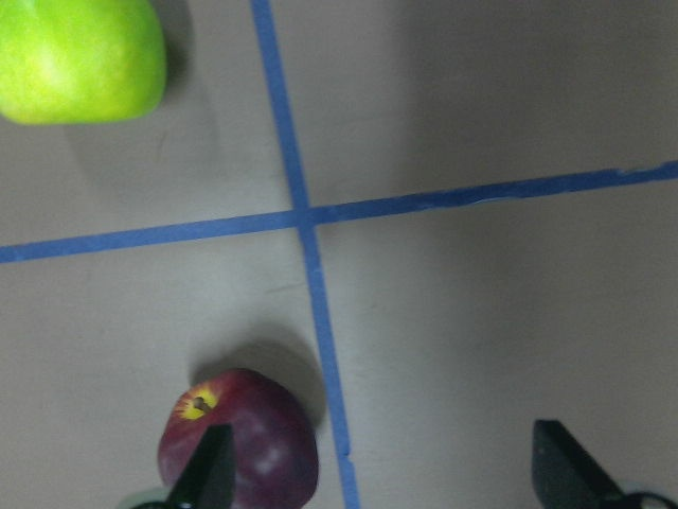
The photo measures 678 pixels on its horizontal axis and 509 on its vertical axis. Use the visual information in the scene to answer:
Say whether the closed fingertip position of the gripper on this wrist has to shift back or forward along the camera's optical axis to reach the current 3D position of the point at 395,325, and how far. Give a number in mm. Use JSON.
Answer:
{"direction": "forward", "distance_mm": 128}

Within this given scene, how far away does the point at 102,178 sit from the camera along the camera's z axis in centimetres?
27.0

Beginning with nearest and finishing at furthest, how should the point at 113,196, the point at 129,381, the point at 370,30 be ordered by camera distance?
the point at 370,30
the point at 113,196
the point at 129,381

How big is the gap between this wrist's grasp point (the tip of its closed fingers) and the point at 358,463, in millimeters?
169

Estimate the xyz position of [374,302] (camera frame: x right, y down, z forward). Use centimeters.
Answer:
(1.9, 2.7, 28.5)

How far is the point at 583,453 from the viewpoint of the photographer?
4.81 inches

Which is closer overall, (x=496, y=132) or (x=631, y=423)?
(x=496, y=132)

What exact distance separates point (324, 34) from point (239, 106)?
0.057 m

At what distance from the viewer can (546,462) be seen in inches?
5.30

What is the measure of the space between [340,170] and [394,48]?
0.068 metres

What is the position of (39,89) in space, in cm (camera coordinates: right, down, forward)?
(-12.6, -6.9, 20.3)

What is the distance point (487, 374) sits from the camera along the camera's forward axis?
0.968ft

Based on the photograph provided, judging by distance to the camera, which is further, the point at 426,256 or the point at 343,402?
the point at 343,402

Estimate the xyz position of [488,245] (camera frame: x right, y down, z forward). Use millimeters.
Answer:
(83, -6, 276)

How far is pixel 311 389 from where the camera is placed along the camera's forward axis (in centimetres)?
30.0

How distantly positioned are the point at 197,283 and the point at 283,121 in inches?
4.11

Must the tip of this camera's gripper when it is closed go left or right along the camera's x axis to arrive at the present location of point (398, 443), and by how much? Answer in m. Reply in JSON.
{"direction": "right", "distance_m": 0.023}

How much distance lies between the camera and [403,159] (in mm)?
265

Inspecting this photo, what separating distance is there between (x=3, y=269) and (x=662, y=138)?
1.224ft

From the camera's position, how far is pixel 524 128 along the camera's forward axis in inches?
10.25

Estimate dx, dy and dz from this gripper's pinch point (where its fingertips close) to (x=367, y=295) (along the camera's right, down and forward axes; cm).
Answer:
(0.2, -3.5, 12.4)

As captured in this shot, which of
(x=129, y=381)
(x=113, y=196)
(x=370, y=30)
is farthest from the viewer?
(x=129, y=381)

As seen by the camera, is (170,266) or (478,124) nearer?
(478,124)

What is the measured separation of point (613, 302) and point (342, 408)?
0.171m

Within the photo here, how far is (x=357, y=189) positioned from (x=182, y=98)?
104mm

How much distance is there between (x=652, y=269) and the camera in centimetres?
27.8

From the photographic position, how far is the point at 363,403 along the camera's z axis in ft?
0.989
